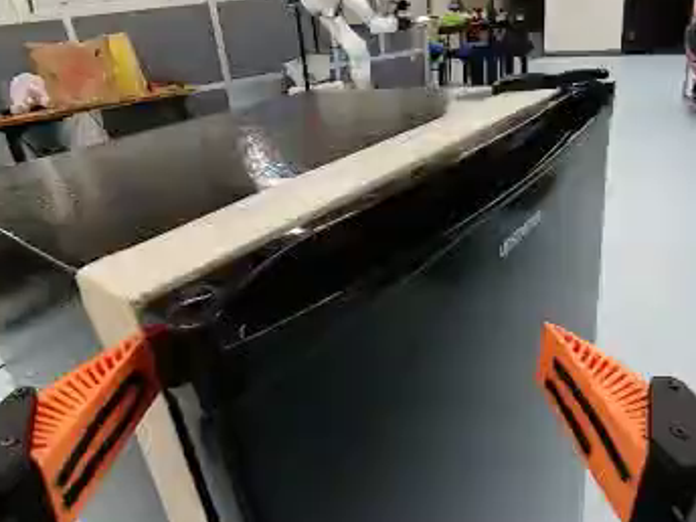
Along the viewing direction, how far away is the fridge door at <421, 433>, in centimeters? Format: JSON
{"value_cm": 24.8}
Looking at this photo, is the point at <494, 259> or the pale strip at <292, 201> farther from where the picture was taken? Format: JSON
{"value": "point at <494, 259>"}
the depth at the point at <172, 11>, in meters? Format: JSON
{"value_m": 2.781}
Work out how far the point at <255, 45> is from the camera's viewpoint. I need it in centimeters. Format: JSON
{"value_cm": 308.2}
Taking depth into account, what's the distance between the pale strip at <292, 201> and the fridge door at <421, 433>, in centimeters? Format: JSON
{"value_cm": 13.3}
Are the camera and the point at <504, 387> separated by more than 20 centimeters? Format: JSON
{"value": true}
